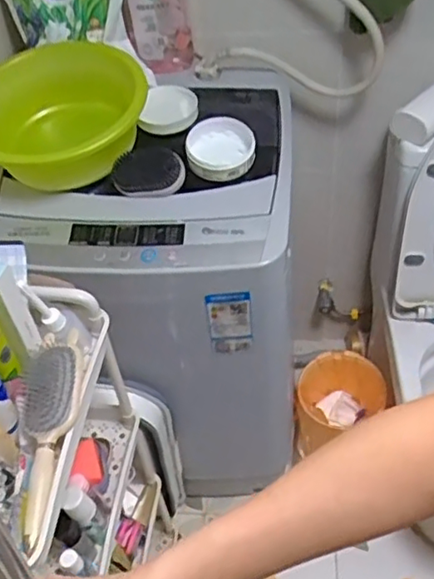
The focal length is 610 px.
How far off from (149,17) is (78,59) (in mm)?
166

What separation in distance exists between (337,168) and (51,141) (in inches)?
23.16

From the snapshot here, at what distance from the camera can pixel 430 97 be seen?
102.2 cm

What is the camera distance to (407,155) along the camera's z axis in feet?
3.488

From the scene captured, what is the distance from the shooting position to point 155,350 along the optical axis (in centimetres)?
96.5

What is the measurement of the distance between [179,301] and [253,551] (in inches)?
21.42

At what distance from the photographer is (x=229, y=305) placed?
35.16 inches

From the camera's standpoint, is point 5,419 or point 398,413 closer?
point 398,413

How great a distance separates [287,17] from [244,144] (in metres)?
0.257

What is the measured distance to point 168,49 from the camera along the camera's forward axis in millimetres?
1031

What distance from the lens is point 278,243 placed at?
2.884 ft

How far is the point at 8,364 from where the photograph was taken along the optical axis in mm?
692

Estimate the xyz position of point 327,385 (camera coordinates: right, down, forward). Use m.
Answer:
(0.260, 0.226, 1.414)

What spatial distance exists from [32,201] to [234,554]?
2.235 ft

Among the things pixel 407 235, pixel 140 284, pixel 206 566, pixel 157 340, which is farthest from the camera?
pixel 407 235

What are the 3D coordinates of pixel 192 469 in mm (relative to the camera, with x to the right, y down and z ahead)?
(-51, 379, 1272)

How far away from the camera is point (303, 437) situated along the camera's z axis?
128.0 cm

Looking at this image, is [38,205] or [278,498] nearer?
[278,498]

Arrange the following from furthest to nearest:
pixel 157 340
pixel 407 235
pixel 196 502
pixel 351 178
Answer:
pixel 196 502, pixel 351 178, pixel 407 235, pixel 157 340

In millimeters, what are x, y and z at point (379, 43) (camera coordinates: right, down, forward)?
(278, -419, 1031)

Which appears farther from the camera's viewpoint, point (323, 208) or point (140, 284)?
point (323, 208)

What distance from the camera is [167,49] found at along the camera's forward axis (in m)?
1.031

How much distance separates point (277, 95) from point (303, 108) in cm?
14.1
